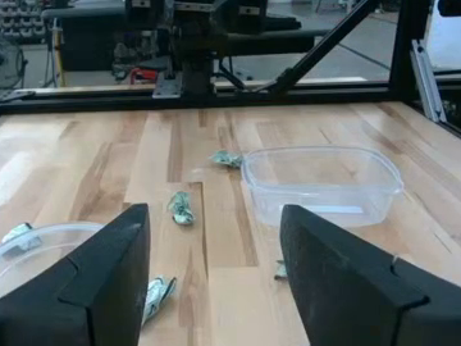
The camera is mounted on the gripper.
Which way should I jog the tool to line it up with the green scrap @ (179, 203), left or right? Left, I think.
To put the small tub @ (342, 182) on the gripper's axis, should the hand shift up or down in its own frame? In the tool frame, pointing straight at the small tub @ (342, 182) requires the gripper to move down.
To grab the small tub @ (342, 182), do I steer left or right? Should be right.
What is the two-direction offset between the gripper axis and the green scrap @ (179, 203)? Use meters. The gripper should go 0.011 m to the left and 0.141 m down.
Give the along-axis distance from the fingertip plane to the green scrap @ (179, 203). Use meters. 0.283 m.
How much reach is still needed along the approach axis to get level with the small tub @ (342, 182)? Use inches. About 12.9 in, forward only.
